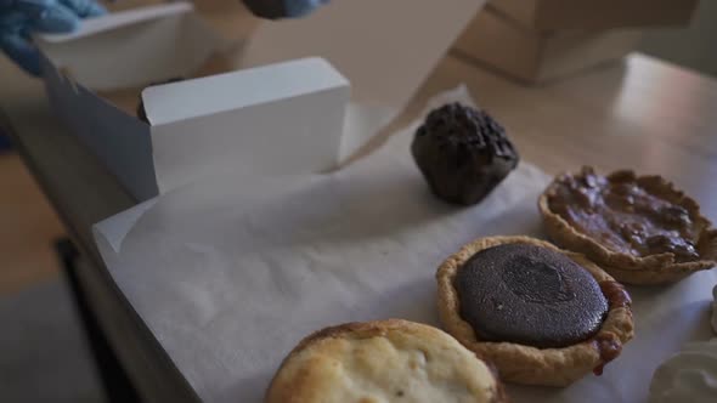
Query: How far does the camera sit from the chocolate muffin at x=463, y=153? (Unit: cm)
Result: 52.2 cm
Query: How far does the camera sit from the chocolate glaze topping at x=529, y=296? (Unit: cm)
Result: 45.1 cm
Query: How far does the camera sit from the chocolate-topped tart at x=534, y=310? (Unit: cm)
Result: 44.5 cm
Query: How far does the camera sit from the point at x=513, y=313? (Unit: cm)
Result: 44.4 cm
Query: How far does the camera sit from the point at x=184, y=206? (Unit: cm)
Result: 51.7 cm
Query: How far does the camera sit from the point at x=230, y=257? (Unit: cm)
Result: 49.5 cm
